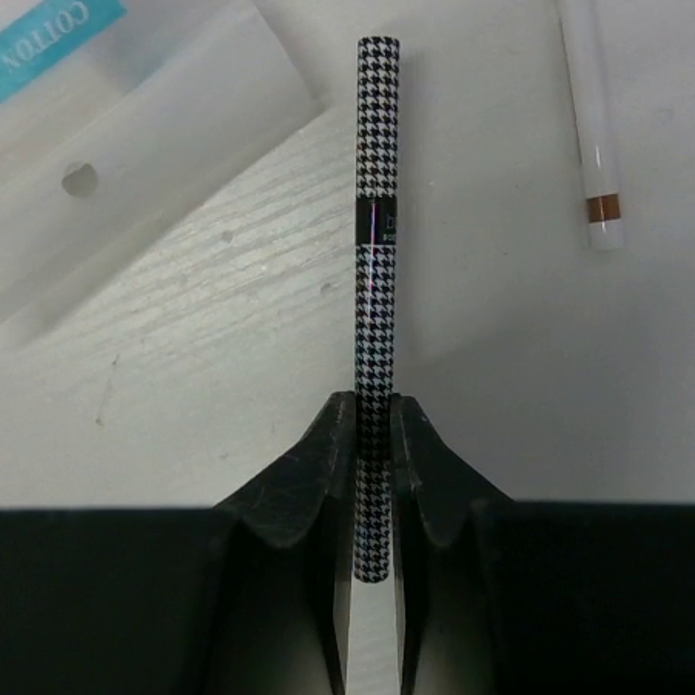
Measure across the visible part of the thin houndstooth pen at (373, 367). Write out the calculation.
Real span ≈ 12.7 cm
Edges: (371, 581), (378, 37)
Span in the image = √((378 - 371)² + (581 - 37)²) = 544 px
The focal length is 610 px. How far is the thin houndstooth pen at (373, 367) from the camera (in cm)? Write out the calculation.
Distance from the camera = focal length × real span / span in the image = 610 × 12.7 / 544 = 14.2 cm
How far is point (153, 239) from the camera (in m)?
0.159
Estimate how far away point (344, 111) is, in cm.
15.2
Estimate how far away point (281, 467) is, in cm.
9.6
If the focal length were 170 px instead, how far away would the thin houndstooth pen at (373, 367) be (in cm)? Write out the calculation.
Distance from the camera = focal length × real span / span in the image = 170 × 12.7 / 544 = 4.0 cm
